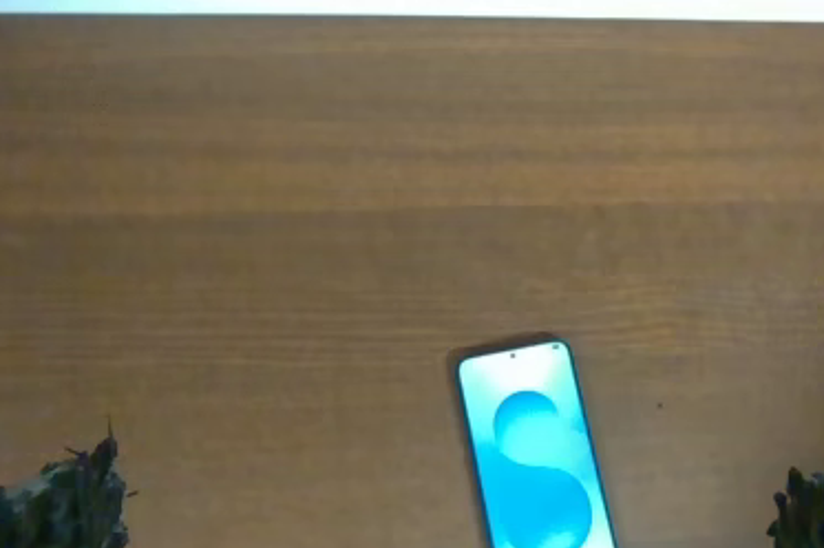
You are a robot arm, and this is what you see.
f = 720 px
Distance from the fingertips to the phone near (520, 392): 36.8cm.
